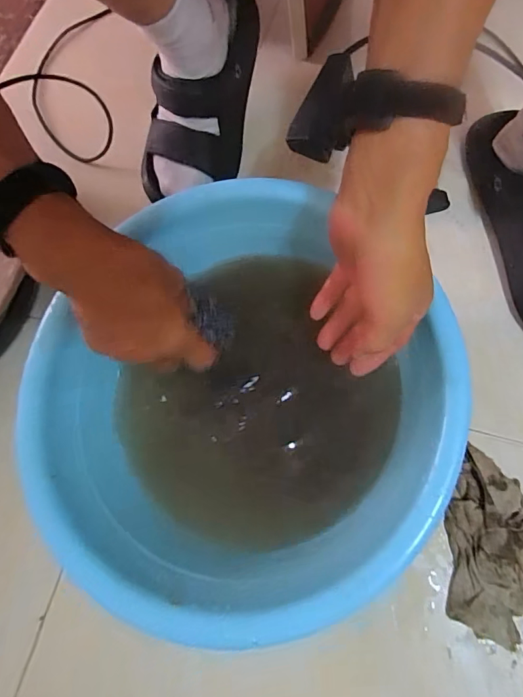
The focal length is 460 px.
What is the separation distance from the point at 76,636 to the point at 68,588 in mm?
37

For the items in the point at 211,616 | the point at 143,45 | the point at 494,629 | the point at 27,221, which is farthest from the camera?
the point at 143,45

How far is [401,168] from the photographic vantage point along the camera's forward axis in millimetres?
260

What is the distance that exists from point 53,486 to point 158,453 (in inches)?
3.66

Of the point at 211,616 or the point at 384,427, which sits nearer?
the point at 211,616

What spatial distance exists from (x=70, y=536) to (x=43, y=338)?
144mm

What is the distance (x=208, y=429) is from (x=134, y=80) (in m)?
0.531

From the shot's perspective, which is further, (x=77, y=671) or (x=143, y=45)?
(x=143, y=45)

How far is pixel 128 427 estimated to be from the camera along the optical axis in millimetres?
439

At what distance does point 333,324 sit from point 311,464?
135 mm

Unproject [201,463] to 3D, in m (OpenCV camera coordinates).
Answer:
(-0.049, 0.094, 0.438)

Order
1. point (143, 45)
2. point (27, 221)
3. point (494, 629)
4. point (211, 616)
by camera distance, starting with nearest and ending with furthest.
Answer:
1. point (27, 221)
2. point (211, 616)
3. point (494, 629)
4. point (143, 45)

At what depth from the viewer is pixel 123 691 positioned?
452mm

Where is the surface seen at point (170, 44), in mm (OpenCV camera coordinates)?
(-88, -295, 405)

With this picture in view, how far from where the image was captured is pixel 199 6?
38.9 cm

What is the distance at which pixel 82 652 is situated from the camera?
461 mm

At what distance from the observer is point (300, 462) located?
44.6cm

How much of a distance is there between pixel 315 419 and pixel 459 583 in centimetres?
18.4

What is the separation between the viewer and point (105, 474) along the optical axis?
0.405 metres

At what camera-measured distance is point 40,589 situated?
48.3 cm

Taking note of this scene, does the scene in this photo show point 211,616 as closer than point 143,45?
Yes

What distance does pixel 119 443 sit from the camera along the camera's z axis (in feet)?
1.411

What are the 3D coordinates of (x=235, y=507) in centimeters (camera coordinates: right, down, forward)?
(-1.8, 12.7, 42.4)
